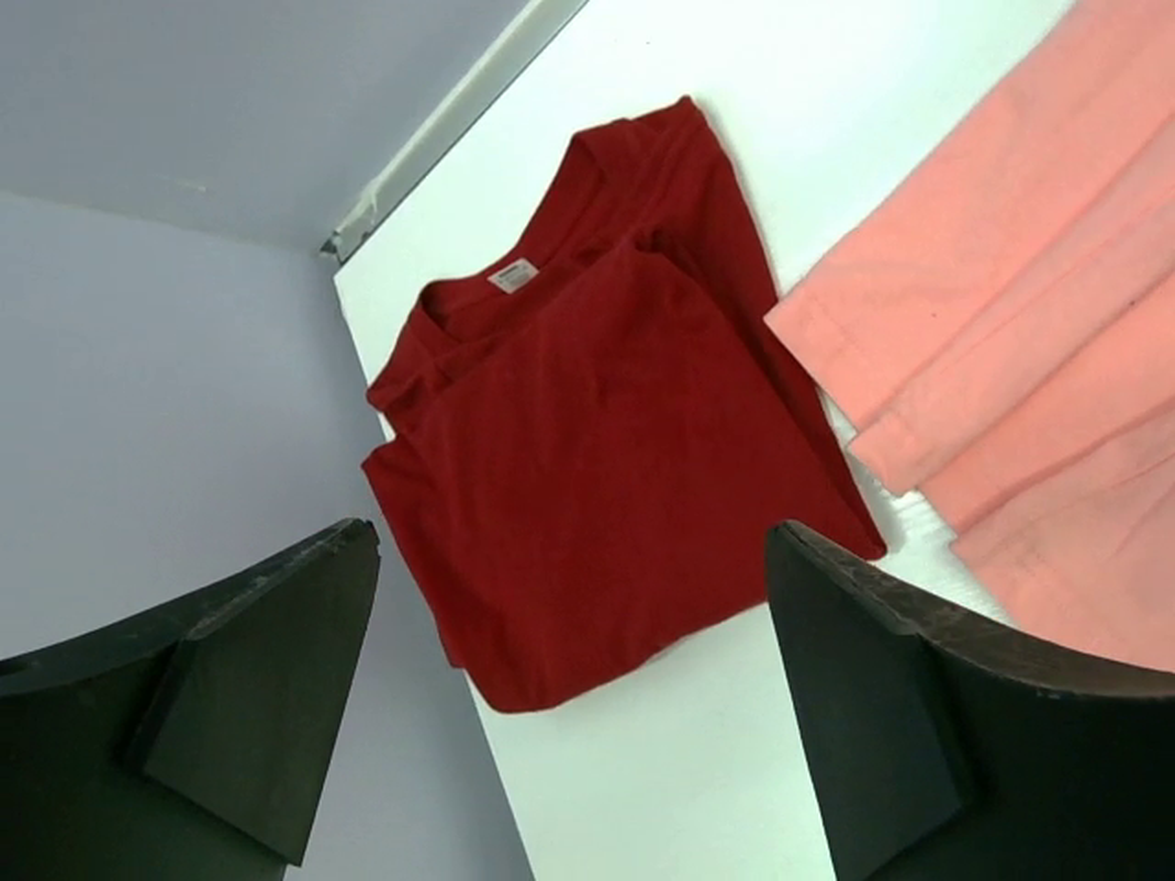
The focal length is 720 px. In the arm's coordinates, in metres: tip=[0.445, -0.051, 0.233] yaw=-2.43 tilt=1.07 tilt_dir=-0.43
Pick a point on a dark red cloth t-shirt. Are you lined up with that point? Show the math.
Dark red cloth t-shirt: at (610, 430)
Where the gripper would land if lowered straight down: (874, 498)
Offset right in the picture ≈ -0.127 m
Offset up in the picture ≈ 0.035 m
Picture right, in the arm's axes = (cos(yaw), sin(yaw)) = (cos(-2.43), sin(-2.43)) = (-0.757, -0.653)
Picture up, in the arm's axes = (-sin(yaw), cos(yaw)) = (0.653, -0.757)
Move = offset right × picture right + offset up × picture up = -0.127 × (-0.757, -0.653) + 0.035 × (0.653, -0.757) = (0.119, 0.056) m
New position = tip + move = (0.445, -0.051) + (0.119, 0.056) = (0.564, 0.005) m
Distance to move = √(0.119² + 0.056²) = 0.132 m
Lined up (within 0.02 m)? 0.132 ≥ 0.02, so no
